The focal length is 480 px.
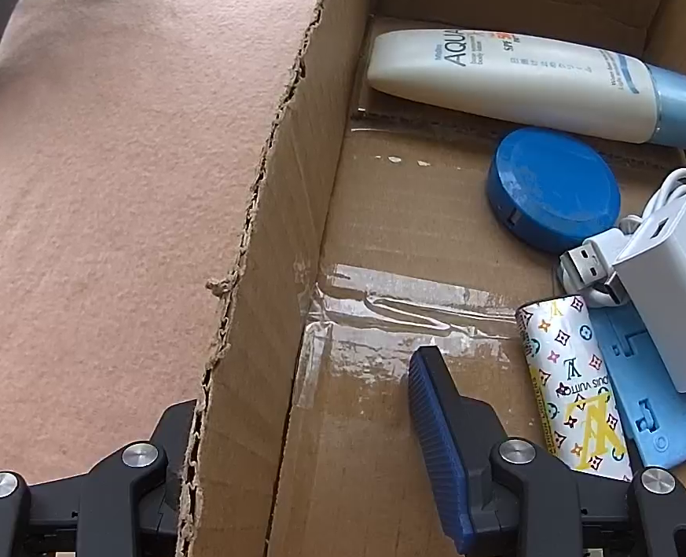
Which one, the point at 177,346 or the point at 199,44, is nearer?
the point at 177,346

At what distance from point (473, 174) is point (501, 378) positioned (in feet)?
0.25

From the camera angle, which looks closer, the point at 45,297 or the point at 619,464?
the point at 619,464

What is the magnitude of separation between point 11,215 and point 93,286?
2.27 inches

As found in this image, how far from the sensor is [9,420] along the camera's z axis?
12.4 cm

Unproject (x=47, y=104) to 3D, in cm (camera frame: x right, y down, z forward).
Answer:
(-14.3, -8.2, 19.1)

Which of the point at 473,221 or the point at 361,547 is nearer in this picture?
the point at 361,547

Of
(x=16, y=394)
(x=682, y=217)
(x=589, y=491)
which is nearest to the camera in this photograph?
(x=589, y=491)

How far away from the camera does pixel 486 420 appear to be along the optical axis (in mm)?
93

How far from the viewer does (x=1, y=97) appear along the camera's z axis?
196 mm

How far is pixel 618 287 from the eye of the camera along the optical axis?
12.2 cm

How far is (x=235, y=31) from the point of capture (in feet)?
0.70

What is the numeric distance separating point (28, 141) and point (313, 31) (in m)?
0.15

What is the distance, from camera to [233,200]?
6.50 inches

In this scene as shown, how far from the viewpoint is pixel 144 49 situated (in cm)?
20.9

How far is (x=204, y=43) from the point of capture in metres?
0.21

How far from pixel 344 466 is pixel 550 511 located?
6.5 cm

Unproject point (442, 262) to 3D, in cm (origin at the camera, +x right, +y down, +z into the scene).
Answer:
(3.1, -0.5, 15.0)

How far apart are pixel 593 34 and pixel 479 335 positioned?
17.6 cm

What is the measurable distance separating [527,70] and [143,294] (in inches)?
6.07

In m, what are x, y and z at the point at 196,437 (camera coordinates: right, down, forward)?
(-0.021, 0.024, 0.067)

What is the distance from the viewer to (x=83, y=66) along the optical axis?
204 mm

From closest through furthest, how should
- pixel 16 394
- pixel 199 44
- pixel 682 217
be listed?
pixel 682 217, pixel 16 394, pixel 199 44
